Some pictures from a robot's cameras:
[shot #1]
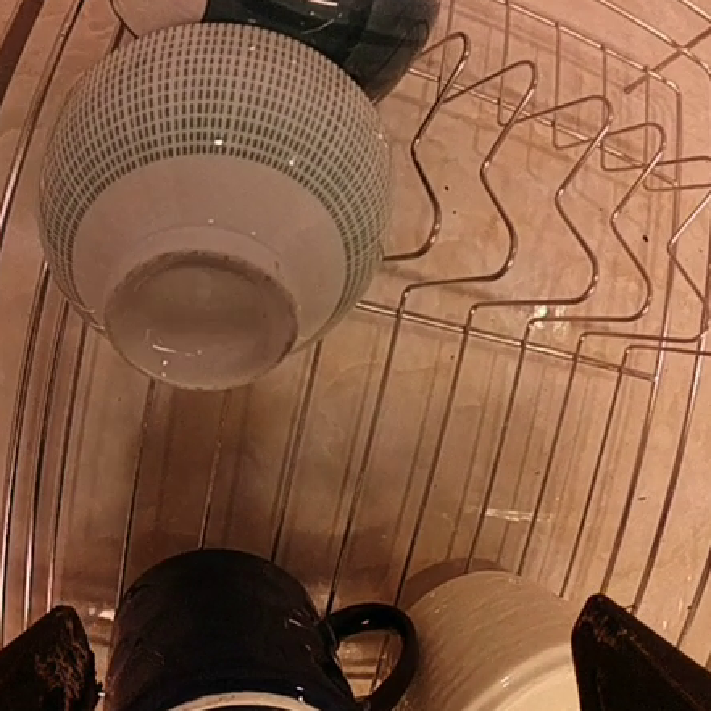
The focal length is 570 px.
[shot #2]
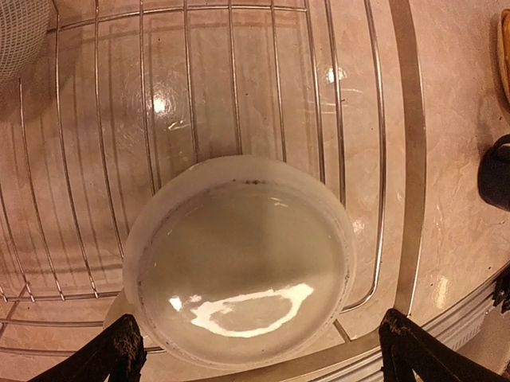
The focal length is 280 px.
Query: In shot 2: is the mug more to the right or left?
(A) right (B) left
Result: (A) right
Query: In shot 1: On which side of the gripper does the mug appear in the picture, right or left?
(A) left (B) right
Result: (A) left
